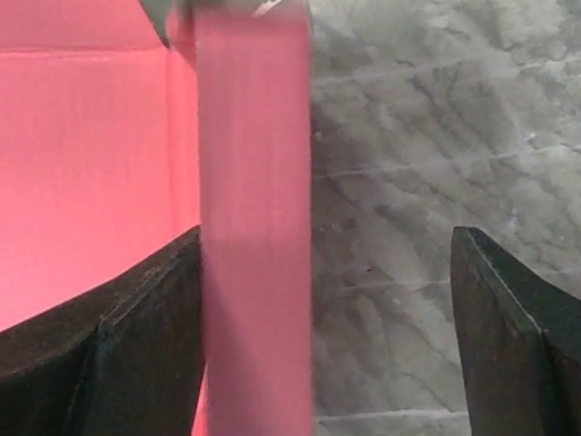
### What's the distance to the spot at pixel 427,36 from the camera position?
18.7 centimeters.

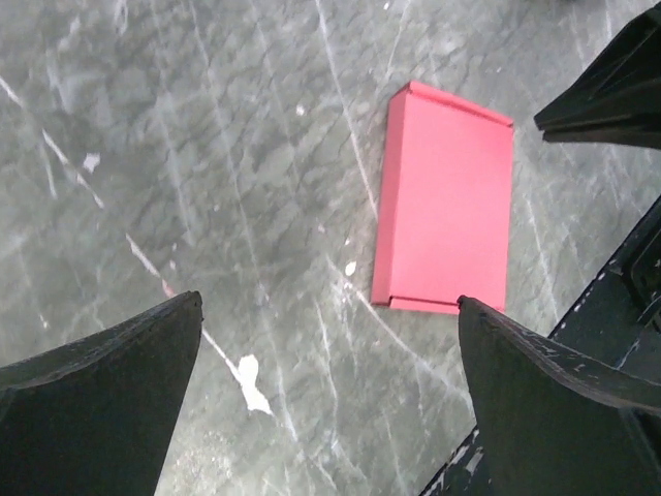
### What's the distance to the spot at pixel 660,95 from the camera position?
20.4 centimeters.

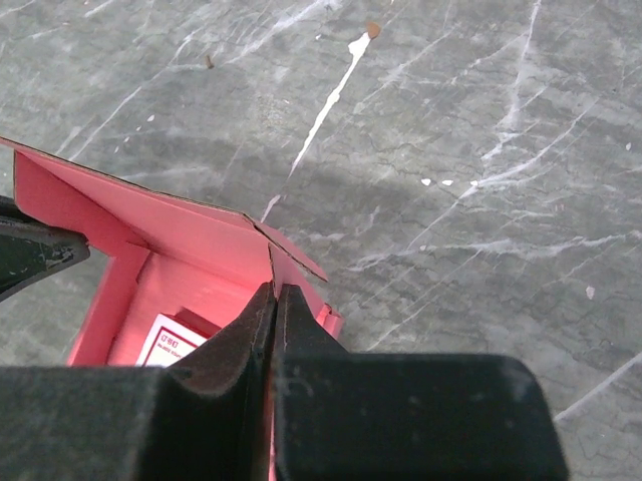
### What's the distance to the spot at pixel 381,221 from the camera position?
23.4 centimeters.

